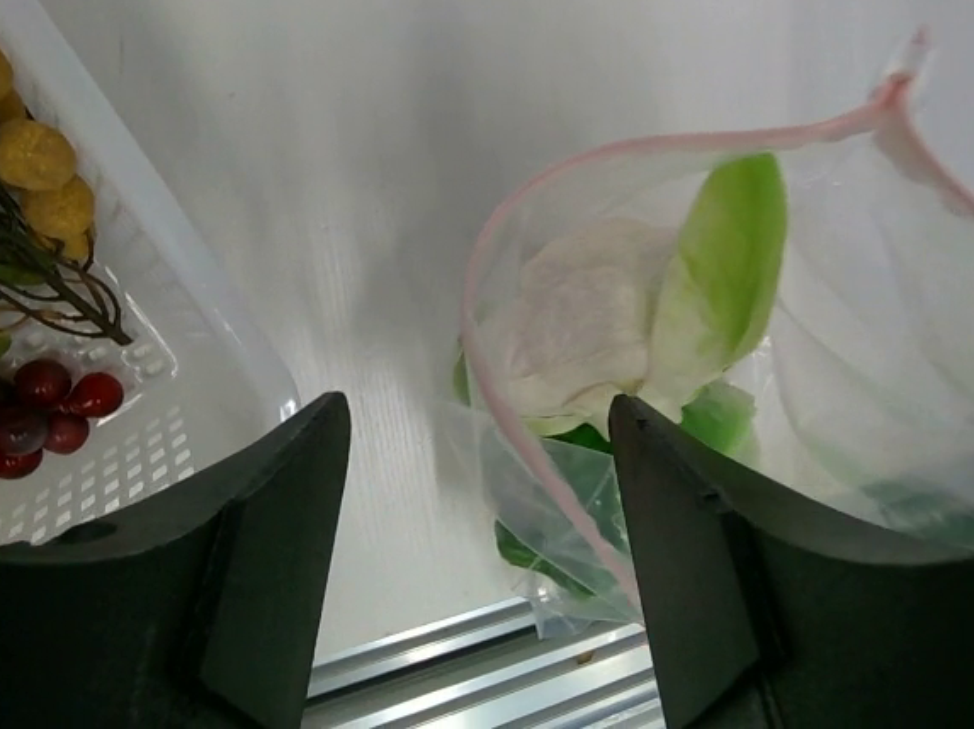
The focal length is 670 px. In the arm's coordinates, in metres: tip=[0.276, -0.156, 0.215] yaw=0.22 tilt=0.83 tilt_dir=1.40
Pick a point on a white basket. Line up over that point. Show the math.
White basket: at (209, 384)
Going straight down, the gripper lands at: (335, 320)
Gap right in the image ≈ -0.060 m
Gap up in the image ≈ -0.020 m
Image right, in the arm's axes = (cos(yaw), sin(yaw)) = (cos(0.22), sin(0.22)) = (0.976, 0.218)
Image up, in the arm's axes = (-sin(yaw), cos(yaw)) = (-0.218, 0.976)
Move = gap right · image right + gap up · image up = -0.060 · (0.976, 0.218) + (-0.020) · (-0.218, 0.976) = (-0.054, -0.033) m
Target = tip + move = (0.276, -0.156) + (-0.054, -0.033) = (0.222, -0.189) m
Length of the move = √((-0.054)² + (-0.033)²) = 0.063 m
Lined up to begin with (within 0.02 m)? 0.063 ≥ 0.02, so no
